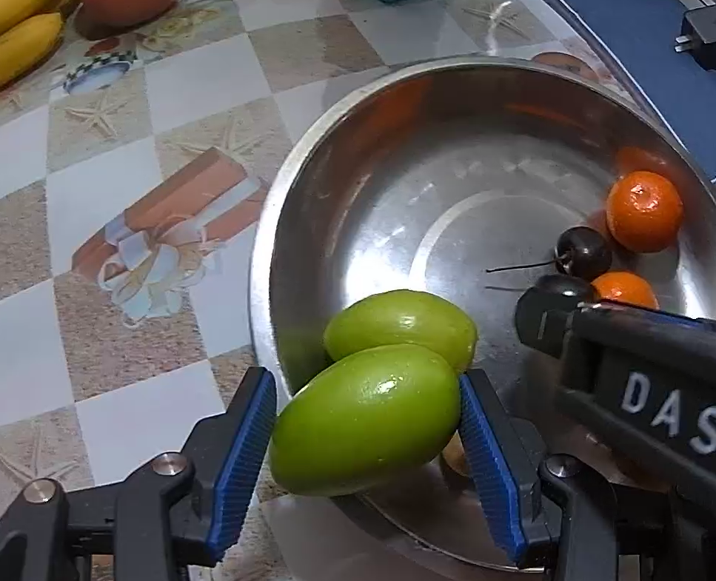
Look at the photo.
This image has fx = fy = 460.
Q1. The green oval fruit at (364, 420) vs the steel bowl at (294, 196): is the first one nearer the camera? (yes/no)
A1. yes

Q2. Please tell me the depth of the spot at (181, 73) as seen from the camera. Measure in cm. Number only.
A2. 22.6

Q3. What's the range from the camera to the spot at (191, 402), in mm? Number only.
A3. 170

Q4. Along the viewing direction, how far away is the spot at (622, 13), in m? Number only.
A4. 0.283

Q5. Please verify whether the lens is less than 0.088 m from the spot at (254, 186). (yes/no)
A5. no

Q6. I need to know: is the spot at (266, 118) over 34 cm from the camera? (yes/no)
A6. no

